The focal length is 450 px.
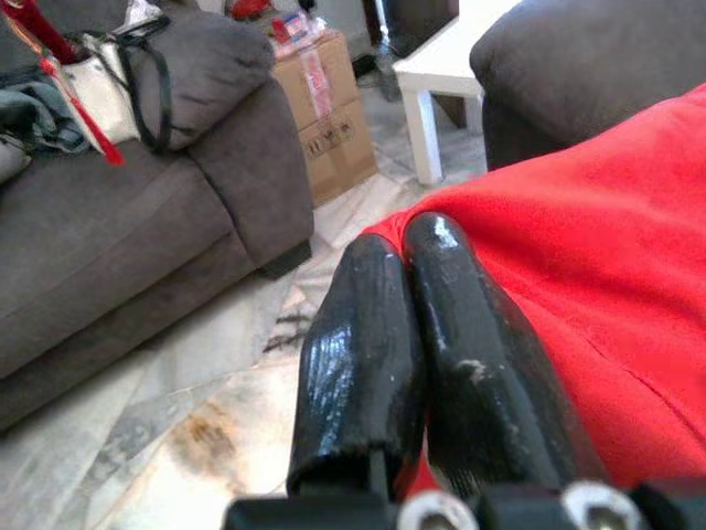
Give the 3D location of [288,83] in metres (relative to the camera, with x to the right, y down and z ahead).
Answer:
(-0.150, -0.418, 1.038)

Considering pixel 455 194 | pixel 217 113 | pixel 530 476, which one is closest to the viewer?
pixel 530 476

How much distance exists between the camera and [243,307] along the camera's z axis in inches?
41.99

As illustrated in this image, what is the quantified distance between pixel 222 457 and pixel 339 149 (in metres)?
0.793

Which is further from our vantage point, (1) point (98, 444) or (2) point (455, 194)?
(1) point (98, 444)

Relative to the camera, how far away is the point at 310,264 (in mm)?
1113

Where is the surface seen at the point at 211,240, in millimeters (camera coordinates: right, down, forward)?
(-287, -44, 904)

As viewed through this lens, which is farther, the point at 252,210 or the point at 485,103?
the point at 252,210

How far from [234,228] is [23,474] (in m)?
0.650

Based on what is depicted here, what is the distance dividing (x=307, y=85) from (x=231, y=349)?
0.644m

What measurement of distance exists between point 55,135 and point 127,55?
8.56 inches

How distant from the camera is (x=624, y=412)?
0.239ft

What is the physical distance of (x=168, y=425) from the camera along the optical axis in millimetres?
895

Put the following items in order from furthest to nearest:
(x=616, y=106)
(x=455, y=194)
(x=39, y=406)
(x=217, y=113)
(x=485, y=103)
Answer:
1. (x=39, y=406)
2. (x=217, y=113)
3. (x=485, y=103)
4. (x=616, y=106)
5. (x=455, y=194)

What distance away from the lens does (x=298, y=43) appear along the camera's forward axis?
1.033m

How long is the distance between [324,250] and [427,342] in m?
1.078

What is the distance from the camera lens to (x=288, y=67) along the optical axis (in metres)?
1.023

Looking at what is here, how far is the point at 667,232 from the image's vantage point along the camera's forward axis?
0.323 feet

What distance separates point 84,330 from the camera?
0.867 m

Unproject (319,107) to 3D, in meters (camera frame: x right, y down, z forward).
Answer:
(-0.083, -0.386, 1.114)

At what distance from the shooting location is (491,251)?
0.100 meters

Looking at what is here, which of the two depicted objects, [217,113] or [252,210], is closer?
[217,113]

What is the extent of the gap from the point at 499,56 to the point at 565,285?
519 mm
